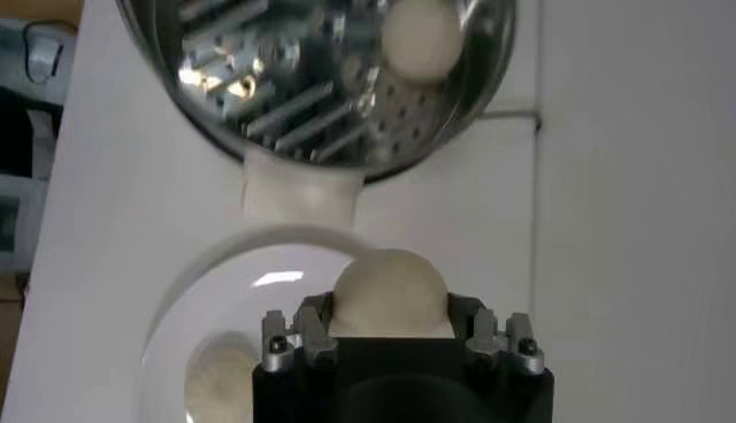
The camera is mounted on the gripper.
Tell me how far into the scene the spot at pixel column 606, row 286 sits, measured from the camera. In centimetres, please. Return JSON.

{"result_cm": 41.2}

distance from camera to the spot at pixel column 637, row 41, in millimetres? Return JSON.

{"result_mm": 408}

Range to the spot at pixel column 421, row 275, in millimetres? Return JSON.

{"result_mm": 216}

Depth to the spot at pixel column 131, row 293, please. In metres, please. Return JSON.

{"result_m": 0.413}

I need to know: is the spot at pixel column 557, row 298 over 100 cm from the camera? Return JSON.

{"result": false}

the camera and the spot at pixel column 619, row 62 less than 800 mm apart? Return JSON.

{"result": true}

